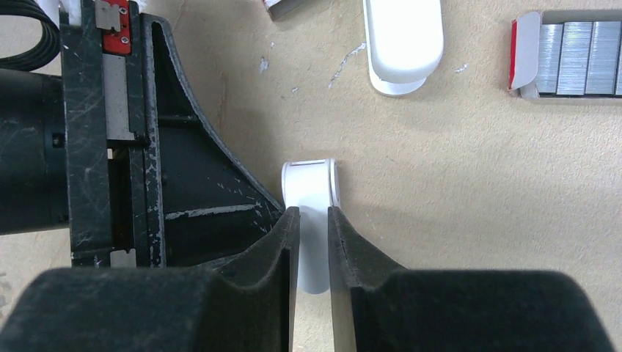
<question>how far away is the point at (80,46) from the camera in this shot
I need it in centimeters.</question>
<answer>About 9.8 centimeters</answer>
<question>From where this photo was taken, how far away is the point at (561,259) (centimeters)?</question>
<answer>About 17.1 centimeters</answer>
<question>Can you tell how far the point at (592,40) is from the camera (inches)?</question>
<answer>About 6.0 inches</answer>
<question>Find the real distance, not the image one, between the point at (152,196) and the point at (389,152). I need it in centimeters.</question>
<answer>About 12.0 centimeters</answer>
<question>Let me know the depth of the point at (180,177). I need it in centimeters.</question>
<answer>About 13.0 centimeters</answer>
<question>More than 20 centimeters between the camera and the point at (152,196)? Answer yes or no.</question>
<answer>No</answer>
